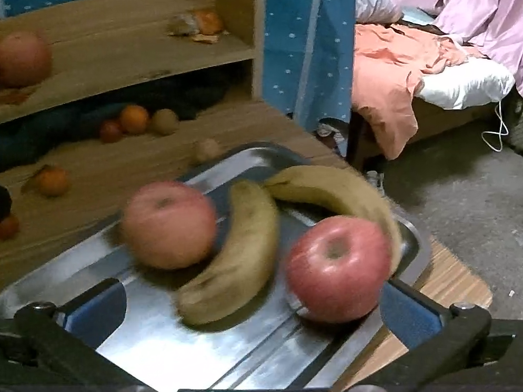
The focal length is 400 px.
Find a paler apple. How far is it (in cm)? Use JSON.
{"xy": [169, 224], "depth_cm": 25.6}
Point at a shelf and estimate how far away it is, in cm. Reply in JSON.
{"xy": [121, 47], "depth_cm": 45.4}
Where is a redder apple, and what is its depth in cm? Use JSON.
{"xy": [337, 267], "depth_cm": 22.5}
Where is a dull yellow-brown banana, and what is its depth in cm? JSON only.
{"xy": [234, 262], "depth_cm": 25.4}
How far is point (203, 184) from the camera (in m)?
0.350
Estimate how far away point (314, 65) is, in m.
0.594
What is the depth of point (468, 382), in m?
0.055
